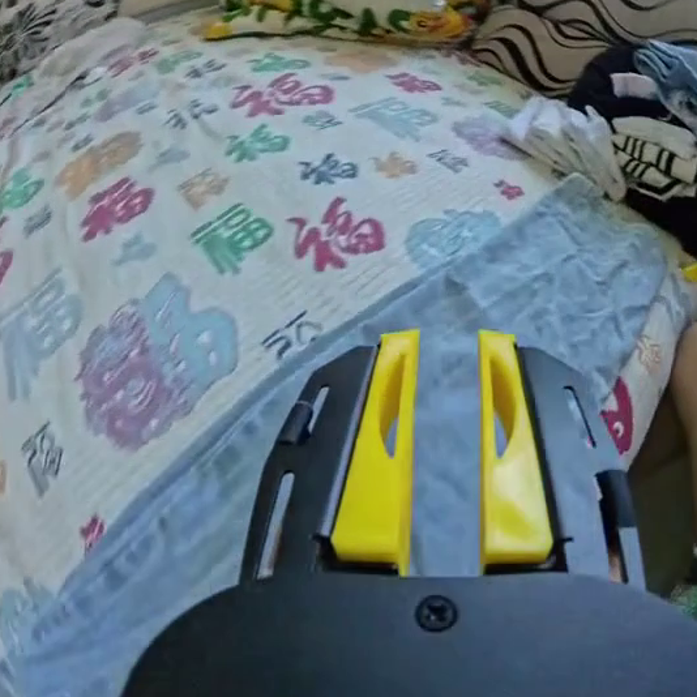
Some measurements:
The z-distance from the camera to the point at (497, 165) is 62.6 cm.
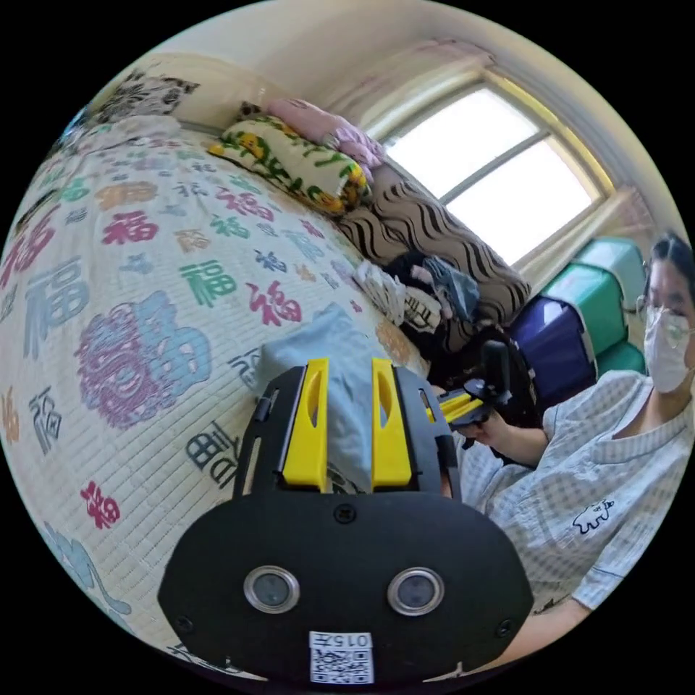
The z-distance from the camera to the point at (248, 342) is 34.4 cm.
